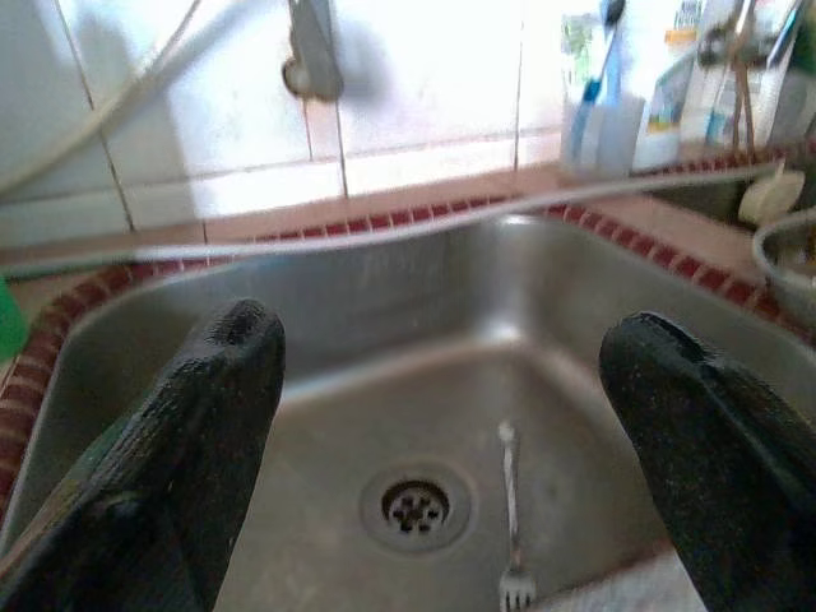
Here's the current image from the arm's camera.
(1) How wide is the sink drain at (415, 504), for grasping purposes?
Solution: 7.6 cm
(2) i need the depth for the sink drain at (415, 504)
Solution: 37.1 cm
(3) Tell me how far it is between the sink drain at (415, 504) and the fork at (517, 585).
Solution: 8.7 cm
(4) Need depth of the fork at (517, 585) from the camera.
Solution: 32.0 cm
